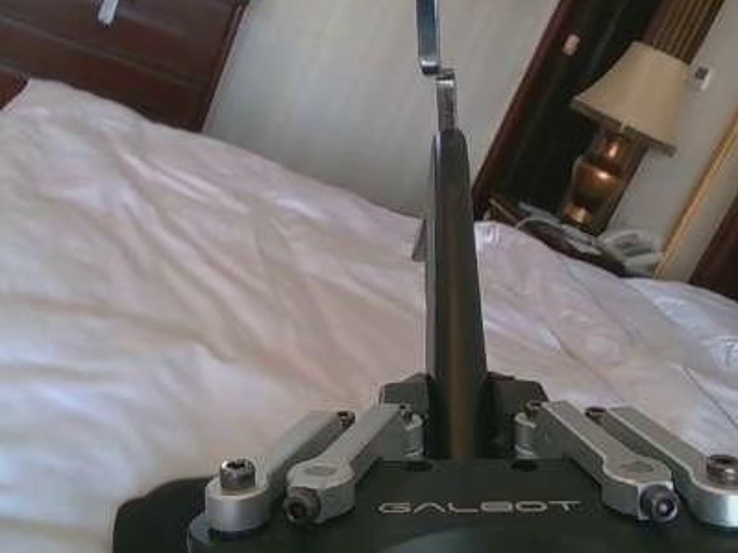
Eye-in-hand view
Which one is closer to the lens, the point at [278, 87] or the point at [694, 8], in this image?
point at [694, 8]
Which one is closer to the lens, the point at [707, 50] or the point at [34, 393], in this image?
point at [34, 393]
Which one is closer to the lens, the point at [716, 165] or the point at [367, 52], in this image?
point at [716, 165]
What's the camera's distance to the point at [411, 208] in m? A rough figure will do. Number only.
4.1
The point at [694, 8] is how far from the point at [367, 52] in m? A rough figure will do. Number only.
1.6
